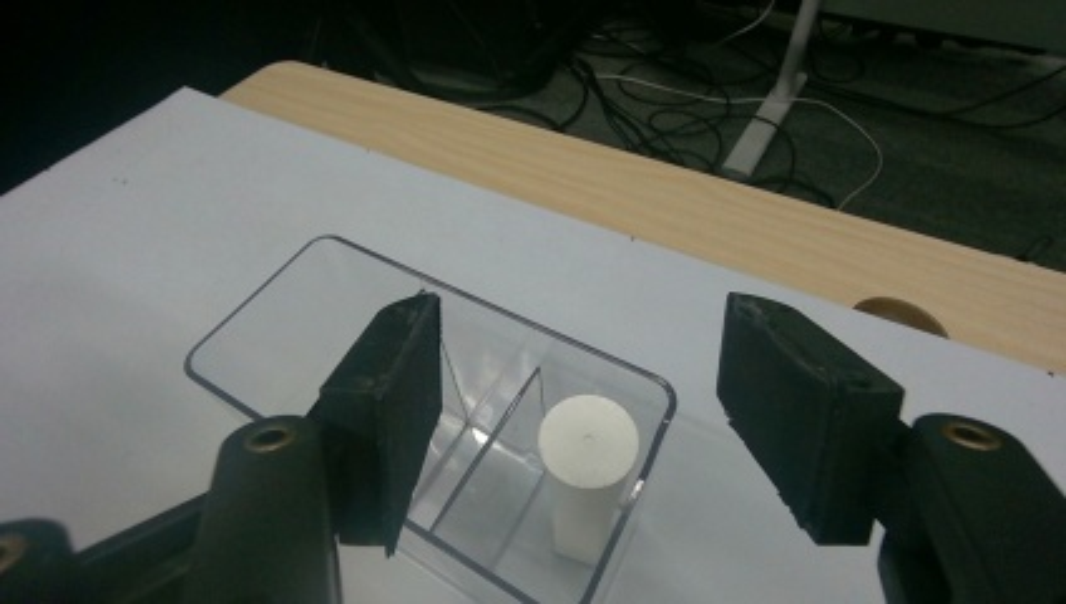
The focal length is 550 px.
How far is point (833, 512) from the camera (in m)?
0.072
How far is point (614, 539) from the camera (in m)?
0.131
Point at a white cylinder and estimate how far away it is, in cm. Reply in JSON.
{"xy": [589, 441], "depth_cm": 14.4}
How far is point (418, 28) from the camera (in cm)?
143.8
